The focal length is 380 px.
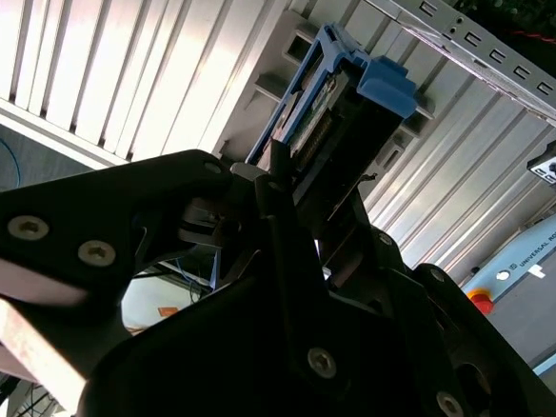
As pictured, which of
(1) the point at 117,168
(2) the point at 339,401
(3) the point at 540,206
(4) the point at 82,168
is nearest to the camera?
(2) the point at 339,401

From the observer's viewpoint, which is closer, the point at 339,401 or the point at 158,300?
the point at 339,401

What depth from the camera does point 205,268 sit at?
1366 millimetres

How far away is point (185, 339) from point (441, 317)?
74mm

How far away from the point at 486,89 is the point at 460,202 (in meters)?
0.149

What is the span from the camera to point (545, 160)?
1.091 feet

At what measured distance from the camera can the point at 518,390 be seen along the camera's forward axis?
0.085 m

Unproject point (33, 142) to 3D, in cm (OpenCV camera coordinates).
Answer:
(-91.6, -24.8, 141.0)

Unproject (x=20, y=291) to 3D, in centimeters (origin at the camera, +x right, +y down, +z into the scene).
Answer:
(-4.6, 1.5, 6.6)

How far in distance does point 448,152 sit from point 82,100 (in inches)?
18.38

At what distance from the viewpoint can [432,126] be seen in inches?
17.82

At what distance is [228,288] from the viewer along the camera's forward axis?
8.0cm

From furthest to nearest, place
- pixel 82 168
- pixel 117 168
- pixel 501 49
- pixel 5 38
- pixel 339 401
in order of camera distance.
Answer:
pixel 82 168
pixel 5 38
pixel 501 49
pixel 117 168
pixel 339 401

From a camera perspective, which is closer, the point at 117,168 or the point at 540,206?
the point at 117,168

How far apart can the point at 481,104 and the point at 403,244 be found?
21.2 cm

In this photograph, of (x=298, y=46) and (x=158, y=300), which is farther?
(x=158, y=300)

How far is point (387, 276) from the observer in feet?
0.316

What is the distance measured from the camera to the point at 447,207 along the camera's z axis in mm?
507

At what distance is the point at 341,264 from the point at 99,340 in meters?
0.077

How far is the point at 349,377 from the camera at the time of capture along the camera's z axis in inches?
2.58

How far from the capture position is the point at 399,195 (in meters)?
0.504

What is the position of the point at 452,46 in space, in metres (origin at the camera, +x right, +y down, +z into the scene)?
(0.129, -0.120, 0.274)

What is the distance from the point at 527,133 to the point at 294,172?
43.8cm
